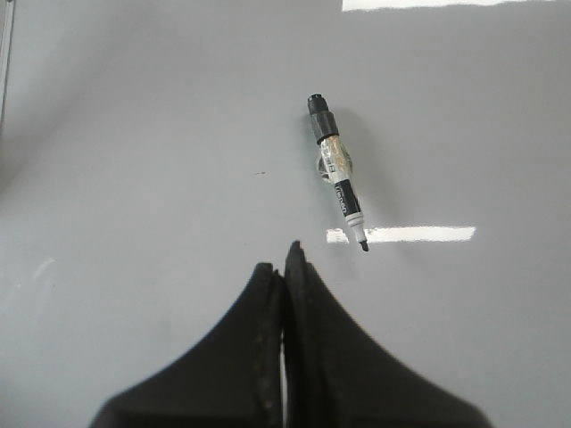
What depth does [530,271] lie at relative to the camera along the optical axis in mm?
358

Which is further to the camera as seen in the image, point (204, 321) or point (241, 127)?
point (241, 127)

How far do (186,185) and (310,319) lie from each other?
12.11 inches

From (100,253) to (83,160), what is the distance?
3.30 inches

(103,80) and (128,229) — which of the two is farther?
(103,80)

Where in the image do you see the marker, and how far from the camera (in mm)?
(339, 174), 351 mm

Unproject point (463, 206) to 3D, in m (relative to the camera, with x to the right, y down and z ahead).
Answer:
(0.149, 0.010, 0.369)

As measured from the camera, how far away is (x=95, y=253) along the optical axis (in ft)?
1.218

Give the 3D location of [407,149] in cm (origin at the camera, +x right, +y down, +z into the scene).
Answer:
(10.5, -3.9, 38.0)

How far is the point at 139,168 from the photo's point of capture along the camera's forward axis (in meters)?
0.384

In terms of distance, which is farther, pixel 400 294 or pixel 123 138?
pixel 123 138

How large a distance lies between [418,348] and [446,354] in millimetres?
22

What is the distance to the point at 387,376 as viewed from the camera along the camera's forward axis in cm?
6.8

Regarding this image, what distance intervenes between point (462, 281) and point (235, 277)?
0.185 metres

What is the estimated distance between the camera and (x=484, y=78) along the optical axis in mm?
390

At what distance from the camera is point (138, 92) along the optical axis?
1.305 feet

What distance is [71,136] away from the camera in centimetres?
39.1

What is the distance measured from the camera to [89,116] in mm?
395
